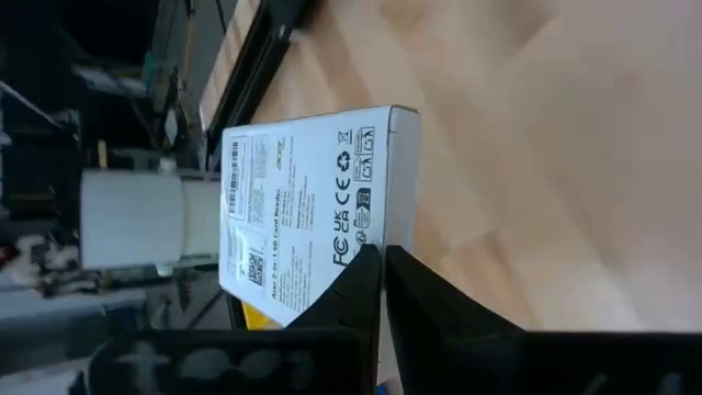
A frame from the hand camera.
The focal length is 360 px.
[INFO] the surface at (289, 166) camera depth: 5 inches
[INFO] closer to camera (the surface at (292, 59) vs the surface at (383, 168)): The surface at (383, 168)
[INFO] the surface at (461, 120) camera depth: 9 inches
